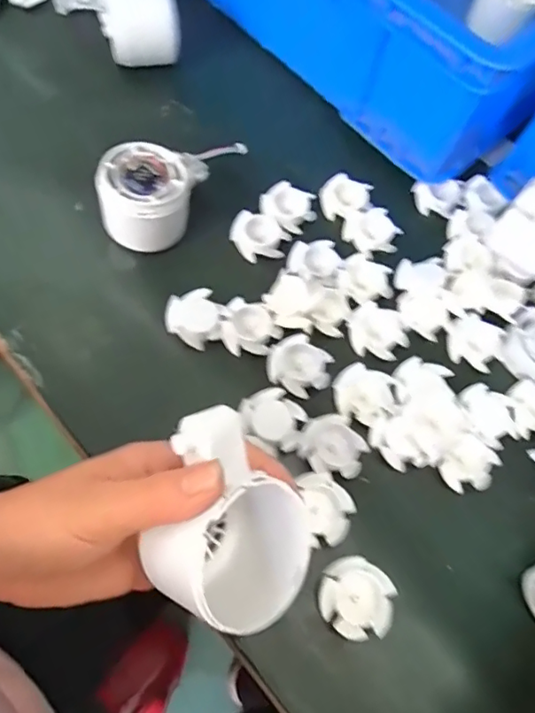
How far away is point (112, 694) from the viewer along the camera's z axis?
0.558 meters

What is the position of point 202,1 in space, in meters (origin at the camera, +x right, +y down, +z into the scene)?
(-0.061, -0.333, 0.495)

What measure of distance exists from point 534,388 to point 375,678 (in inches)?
8.46

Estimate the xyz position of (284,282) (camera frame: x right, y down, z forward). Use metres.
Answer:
(0.012, -0.052, 0.370)

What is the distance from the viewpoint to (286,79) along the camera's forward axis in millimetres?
473

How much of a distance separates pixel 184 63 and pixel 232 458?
1.272 feet

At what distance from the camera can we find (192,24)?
0.470 metres

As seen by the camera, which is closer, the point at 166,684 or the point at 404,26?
the point at 404,26

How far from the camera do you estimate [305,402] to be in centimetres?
35.3

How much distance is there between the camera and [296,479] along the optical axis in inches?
12.78

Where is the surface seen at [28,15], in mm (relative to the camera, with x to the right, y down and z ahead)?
(-214, -306, 474)

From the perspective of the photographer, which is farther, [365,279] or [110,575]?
[365,279]

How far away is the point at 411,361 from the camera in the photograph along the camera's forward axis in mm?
366

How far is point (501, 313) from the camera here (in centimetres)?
38.7

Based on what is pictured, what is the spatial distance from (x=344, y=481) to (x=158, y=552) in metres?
0.154

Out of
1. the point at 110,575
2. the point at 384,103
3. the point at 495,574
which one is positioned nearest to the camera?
the point at 110,575

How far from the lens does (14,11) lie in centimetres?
47.1

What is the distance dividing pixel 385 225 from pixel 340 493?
212 millimetres

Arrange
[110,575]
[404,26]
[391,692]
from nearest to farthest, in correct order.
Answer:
1. [110,575]
2. [391,692]
3. [404,26]

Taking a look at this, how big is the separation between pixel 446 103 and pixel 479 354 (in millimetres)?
192

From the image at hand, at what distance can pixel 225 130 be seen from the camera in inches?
17.16

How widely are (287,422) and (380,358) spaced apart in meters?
0.088

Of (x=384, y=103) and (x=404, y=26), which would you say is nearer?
(x=404, y=26)
